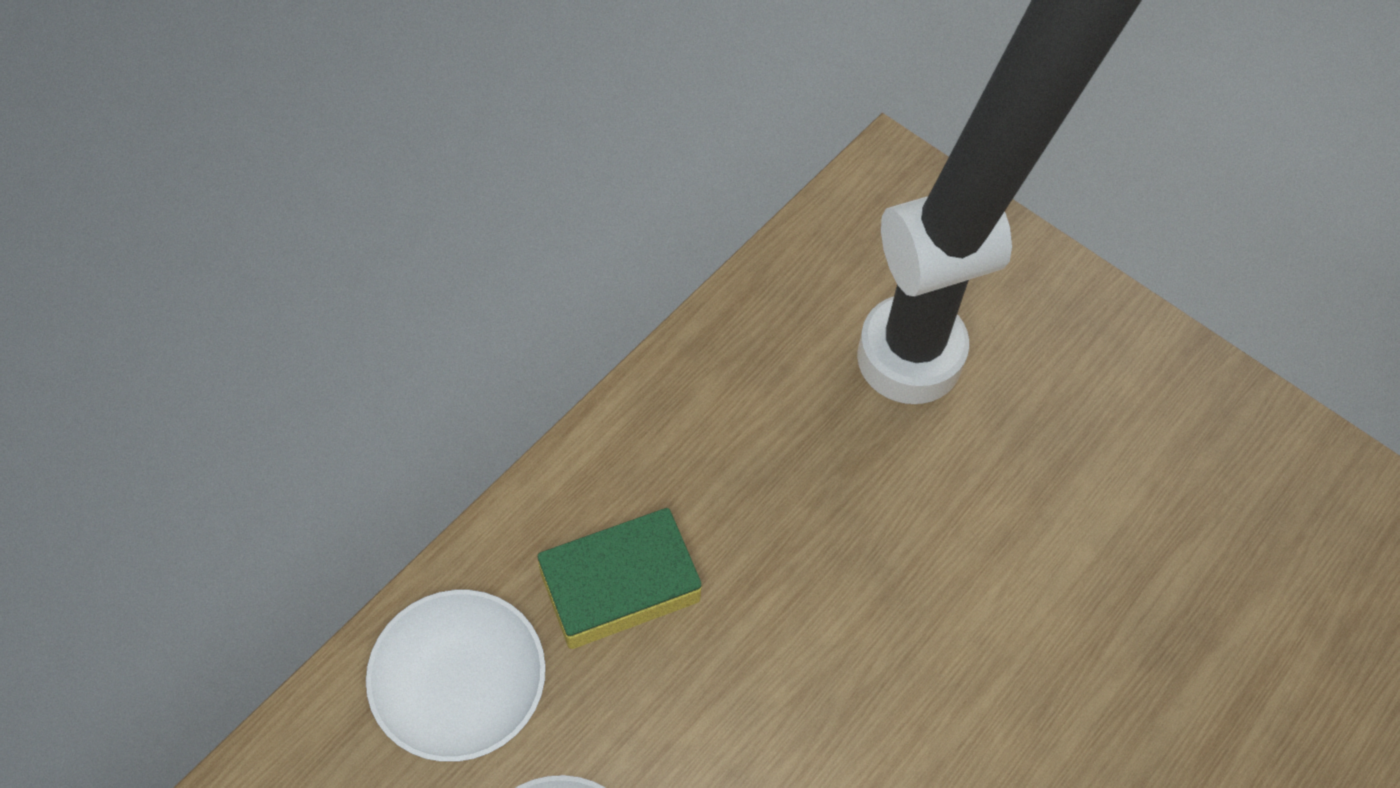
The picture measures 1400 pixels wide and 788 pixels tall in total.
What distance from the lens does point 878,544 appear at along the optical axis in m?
1.043

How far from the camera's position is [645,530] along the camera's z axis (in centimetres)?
100.9

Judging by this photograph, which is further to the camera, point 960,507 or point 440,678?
point 960,507

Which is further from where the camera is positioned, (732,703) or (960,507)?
(960,507)

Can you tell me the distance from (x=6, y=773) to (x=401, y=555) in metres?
0.484

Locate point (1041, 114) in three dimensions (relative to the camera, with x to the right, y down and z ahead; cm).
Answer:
(17.9, -14.7, 77.9)

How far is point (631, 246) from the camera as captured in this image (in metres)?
1.995

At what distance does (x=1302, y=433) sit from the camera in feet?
3.595

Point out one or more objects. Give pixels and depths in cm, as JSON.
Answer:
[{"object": "bowl", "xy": [455, 675], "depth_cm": 98.4}]

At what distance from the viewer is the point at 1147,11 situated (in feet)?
7.311

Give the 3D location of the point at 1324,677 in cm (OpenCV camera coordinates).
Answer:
(42.2, 19.2, 100.4)

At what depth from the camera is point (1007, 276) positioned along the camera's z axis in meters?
1.156

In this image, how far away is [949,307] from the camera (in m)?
1.014

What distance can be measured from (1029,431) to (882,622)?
190 mm

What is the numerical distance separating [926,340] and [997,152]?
24.3 cm

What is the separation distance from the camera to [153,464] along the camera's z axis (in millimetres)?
1819

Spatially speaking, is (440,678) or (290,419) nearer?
(440,678)

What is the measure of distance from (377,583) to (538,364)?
0.348 meters
